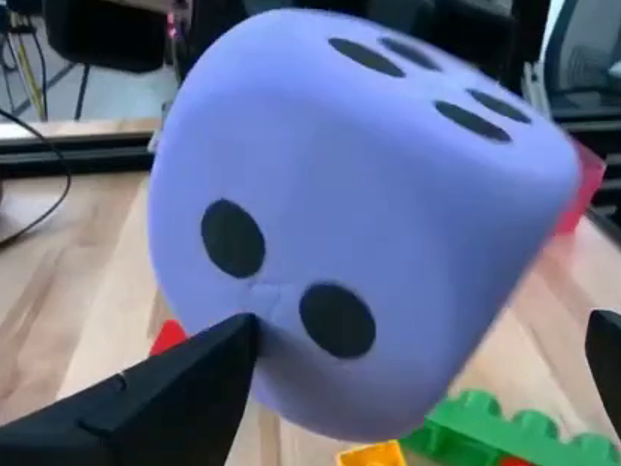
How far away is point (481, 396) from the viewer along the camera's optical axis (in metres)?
0.250

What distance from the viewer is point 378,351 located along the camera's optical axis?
0.323 ft

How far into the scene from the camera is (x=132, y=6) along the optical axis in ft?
0.636

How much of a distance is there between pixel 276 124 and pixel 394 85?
0.079ft

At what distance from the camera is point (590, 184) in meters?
0.403

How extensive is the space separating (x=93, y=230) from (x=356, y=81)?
0.433 metres

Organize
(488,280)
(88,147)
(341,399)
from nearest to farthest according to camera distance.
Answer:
(488,280), (341,399), (88,147)

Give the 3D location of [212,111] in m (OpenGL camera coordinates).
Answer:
(-0.019, 0.024, -0.100)

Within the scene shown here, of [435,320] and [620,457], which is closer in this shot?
[435,320]

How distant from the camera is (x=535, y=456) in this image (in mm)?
216

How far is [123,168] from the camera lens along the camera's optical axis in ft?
1.868

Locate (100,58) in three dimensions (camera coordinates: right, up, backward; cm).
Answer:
(-7.7, 6.5, -19.4)

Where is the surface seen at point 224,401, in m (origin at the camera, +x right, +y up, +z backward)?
(-0.016, -0.031, -0.093)

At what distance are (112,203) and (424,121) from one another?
0.476m

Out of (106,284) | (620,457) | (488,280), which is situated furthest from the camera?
(106,284)

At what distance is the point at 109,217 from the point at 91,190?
0.067 meters

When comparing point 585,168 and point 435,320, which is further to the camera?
point 585,168

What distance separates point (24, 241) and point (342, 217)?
446 millimetres

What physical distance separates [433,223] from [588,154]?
0.427 meters

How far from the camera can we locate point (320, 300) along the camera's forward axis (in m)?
0.102

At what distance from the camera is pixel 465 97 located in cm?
10.4

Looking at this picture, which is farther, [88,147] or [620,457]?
[88,147]

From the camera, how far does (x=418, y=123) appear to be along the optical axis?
0.085 metres
